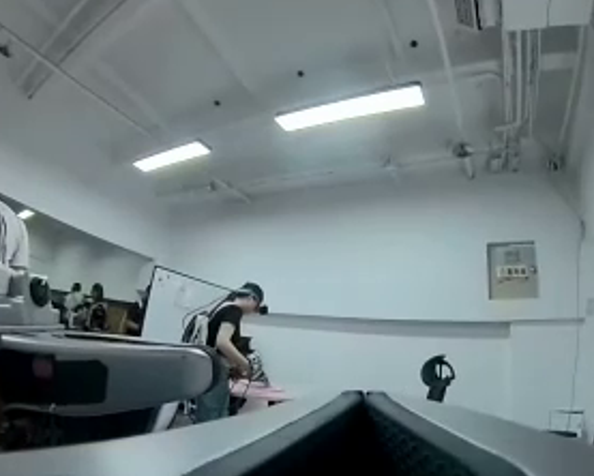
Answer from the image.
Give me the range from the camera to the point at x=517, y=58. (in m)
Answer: The camera is 1.775 m from the point at x=517, y=58.
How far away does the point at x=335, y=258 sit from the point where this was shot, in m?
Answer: It's 3.655 m away.
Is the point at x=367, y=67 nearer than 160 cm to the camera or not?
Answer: No
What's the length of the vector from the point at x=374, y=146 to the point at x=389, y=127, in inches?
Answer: That's roughly 13.7 in.
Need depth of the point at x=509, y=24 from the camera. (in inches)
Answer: 54.0 in.
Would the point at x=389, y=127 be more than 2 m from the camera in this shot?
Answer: Yes
